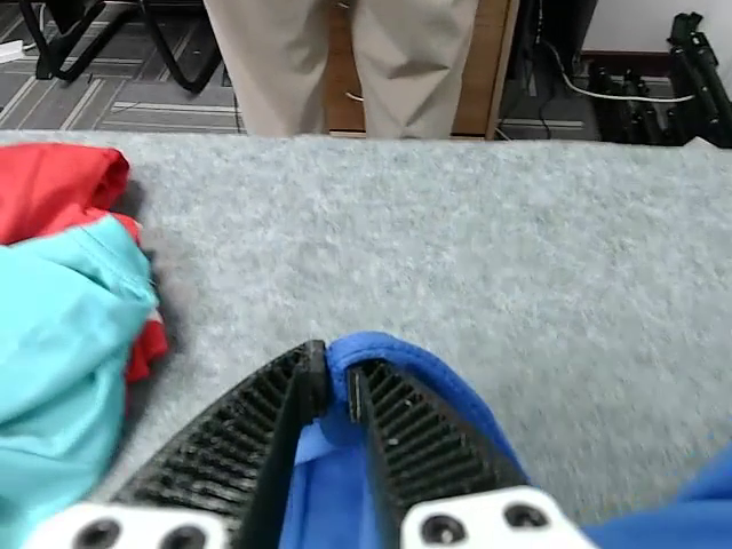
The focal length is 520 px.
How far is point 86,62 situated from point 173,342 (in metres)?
1.752

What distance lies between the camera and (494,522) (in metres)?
0.073

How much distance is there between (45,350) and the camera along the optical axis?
24.4 centimetres

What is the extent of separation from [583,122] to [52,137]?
116.2 cm

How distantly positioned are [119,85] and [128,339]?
1612 millimetres

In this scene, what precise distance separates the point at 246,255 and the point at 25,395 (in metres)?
0.140

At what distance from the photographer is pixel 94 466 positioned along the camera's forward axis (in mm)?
250

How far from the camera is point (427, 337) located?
287 millimetres

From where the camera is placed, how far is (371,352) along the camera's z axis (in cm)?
12.9

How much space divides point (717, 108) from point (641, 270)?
805 mm

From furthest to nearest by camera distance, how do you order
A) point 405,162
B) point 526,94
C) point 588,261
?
1. point 526,94
2. point 405,162
3. point 588,261

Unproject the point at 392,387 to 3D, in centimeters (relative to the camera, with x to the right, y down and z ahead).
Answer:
(0.9, 2.6, 11.5)

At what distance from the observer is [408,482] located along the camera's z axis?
0.087 m

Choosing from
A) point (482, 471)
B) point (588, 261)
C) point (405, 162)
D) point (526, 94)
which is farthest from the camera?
point (526, 94)

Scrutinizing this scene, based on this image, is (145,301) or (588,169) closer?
(145,301)

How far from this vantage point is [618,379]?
0.864 feet

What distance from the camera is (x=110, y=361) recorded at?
25.6 cm

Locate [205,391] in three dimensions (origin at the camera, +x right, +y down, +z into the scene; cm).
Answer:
(-7.9, 6.6, 28.0)

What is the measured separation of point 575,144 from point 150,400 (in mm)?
317

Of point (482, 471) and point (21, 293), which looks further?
point (21, 293)

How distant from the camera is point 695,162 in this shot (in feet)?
1.118

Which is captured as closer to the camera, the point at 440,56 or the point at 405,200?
the point at 405,200

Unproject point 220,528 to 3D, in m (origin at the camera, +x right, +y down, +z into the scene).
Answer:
(-0.018, 0.036, 0.072)
